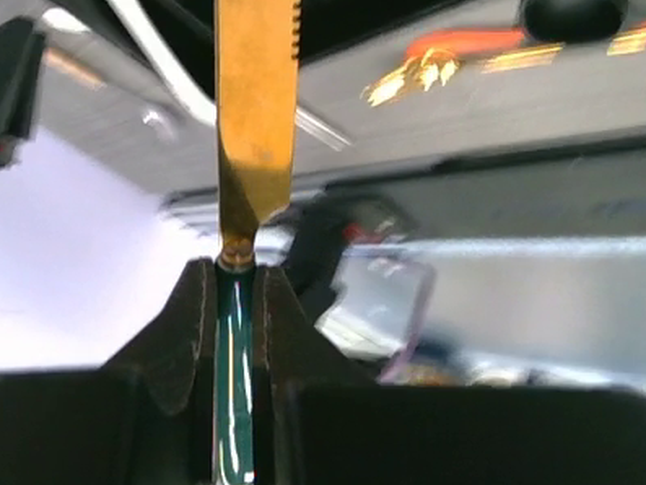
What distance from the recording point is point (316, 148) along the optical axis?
0.557 m

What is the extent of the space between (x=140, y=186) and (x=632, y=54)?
64.4 cm

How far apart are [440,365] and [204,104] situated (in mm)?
712

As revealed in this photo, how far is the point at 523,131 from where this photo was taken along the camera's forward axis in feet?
1.419

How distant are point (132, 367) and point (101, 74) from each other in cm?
54.0

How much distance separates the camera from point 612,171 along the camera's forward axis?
0.440 meters

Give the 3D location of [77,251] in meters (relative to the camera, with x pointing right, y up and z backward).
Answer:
(-0.322, -0.012, -0.809)

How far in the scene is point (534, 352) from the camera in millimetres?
884

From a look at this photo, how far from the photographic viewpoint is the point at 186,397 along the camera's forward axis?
71 mm

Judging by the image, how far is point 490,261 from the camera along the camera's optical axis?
647 mm

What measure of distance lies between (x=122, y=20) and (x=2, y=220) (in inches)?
17.88

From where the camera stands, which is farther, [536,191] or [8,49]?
[536,191]

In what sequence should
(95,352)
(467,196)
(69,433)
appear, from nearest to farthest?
(69,433), (467,196), (95,352)

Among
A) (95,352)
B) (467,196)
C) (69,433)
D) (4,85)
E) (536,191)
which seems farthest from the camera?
(95,352)

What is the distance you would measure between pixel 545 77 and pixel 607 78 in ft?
0.104

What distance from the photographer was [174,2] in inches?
14.43

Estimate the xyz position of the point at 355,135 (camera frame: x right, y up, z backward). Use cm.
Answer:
(2.5, 8.6, -51.3)

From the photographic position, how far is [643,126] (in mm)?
389

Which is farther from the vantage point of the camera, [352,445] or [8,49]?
[8,49]

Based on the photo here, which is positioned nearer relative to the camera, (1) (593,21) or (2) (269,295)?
(2) (269,295)

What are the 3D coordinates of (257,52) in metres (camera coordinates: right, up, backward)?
(-0.012, 0.034, -0.112)

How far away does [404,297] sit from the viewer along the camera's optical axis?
0.852 m
